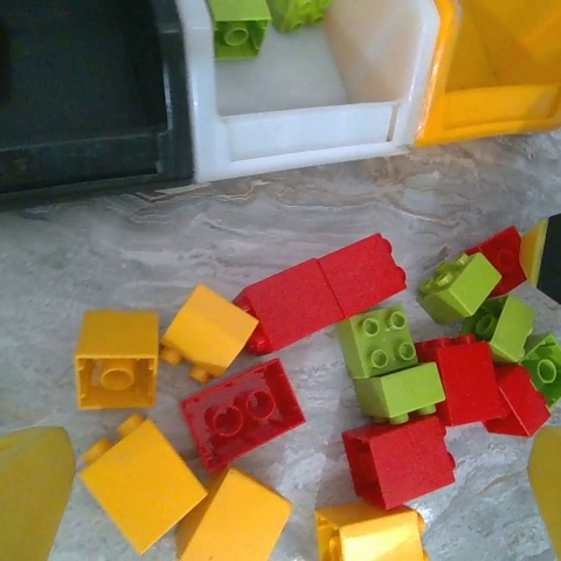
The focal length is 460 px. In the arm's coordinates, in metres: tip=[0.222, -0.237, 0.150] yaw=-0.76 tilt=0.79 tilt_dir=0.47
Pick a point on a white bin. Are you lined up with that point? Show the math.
White bin: pixel (331, 92)
Going straight down, the gripper lands at: (215, 433)
Error right in the image ≈ 0.062 m
Error up in the image ≈ 0.196 m
Image right, in the arm's axes = (cos(yaw), sin(yaw)) = (cos(-0.76), sin(-0.76)) = (0.725, -0.689)
Image up, in the arm's axes = (-sin(yaw), cos(yaw)) = (0.689, 0.725)
Move = error right × image right + error up × image up = 0.062 × (0.725, -0.689) + 0.196 × (0.689, 0.725) = (0.180, 0.099) m
Goal = tip + move = (0.222, -0.237) + (0.180, 0.099) = (0.402, -0.138) m
Distance to move = √(0.180² + 0.099²) = 0.205 m
Lined up (within 0.02 m)? 0.205 ≥ 0.02, so no
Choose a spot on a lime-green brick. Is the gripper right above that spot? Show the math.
Lime-green brick: pixel (450, 297)
Going straight down, the gripper lands at: (215, 433)
Error right in the image ≈ 0.117 m
Error up in the image ≈ 0.067 m
Image right, in the arm's axes = (cos(yaw), sin(yaw)) = (cos(-0.76), sin(-0.76)) = (0.725, -0.689)
Image up, in the arm's axes = (-sin(yaw), cos(yaw)) = (0.689, 0.725)
Move = error right × image right + error up × image up = 0.117 × (0.725, -0.689) + 0.067 × (0.689, 0.725) = (0.131, -0.032) m
Goal = tip + move = (0.222, -0.237) + (0.131, -0.032) = (0.353, -0.269) m
Distance to move = √(0.131² + (-0.032)²) = 0.135 m
Lined up (within 0.02 m)? 0.135 ≥ 0.02, so no
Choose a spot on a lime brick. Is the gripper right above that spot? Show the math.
Lime brick: pixel (503, 321)
Going straight down, the gripper lands at: (215, 433)
Error right in the image ≈ 0.146 m
Error up in the image ≈ 0.055 m
Image right, in the arm's axes = (cos(yaw), sin(yaw)) = (cos(-0.76), sin(-0.76)) = (0.725, -0.689)
Image up, in the arm's axes = (-sin(yaw), cos(yaw)) = (0.689, 0.725)
Move = error right × image right + error up × image up = 0.146 × (0.725, -0.689) + 0.055 × (0.689, 0.725) = (0.144, -0.061) m
Goal = tip + move = (0.222, -0.237) + (0.144, -0.061) = (0.366, -0.298) m
Distance to move = √(0.144² + (-0.061)²) = 0.156 m
Lined up (within 0.02 m)? 0.156 ≥ 0.02, so no
